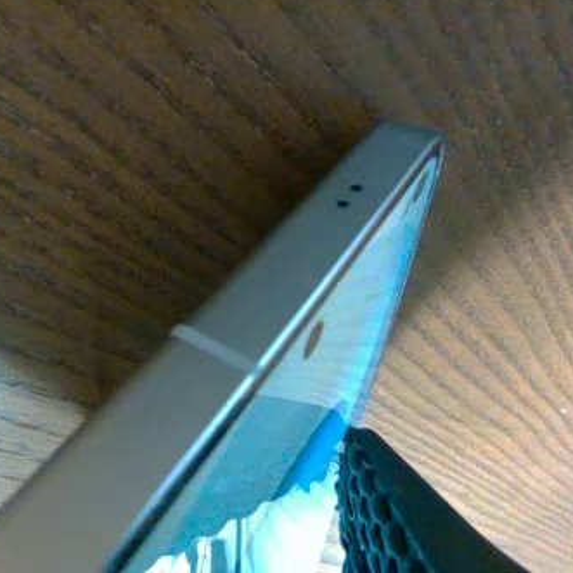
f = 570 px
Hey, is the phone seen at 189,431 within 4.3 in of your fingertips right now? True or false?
true
